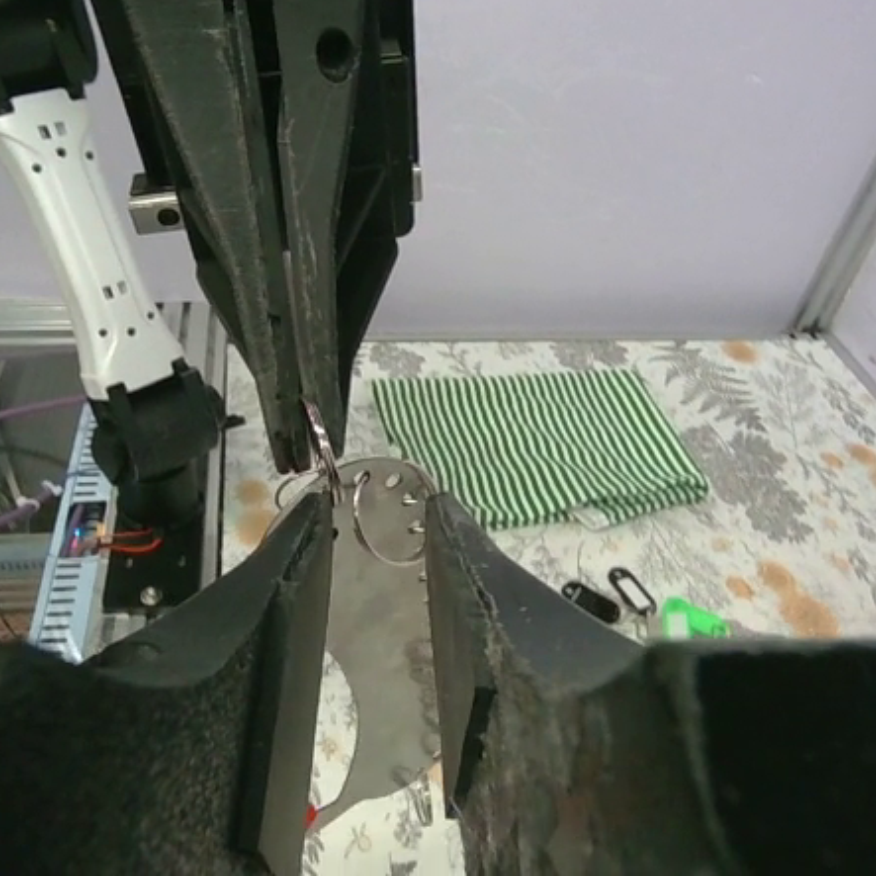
<question>Estimate how far from the lens the green-and-white striped cloth is. Roughly is fine. Tell me briefly.</question>
<answer>Maybe 29 inches.</answer>
<question>How wide does the green-and-white striped cloth measure? Roughly is fine. Tell me briefly.</question>
<answer>Around 10 inches across.</answer>
